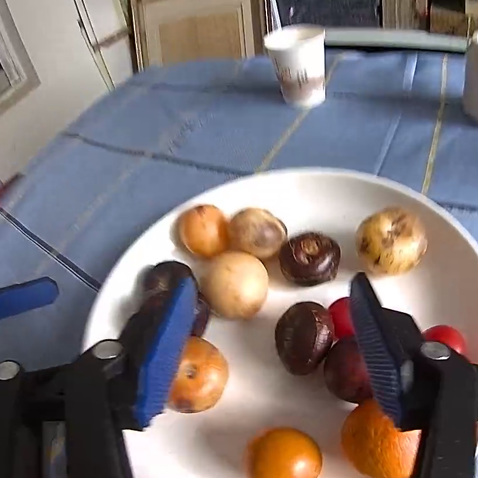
Prompt: Jaw opening for the paper cup? Reply in plain English.
Response: Looks like 5.7 centimetres.

Prompt: Which sits further from the lens, the round white ceramic plate or the paper cup? Reply in plain English.
Response: The paper cup, by depth.

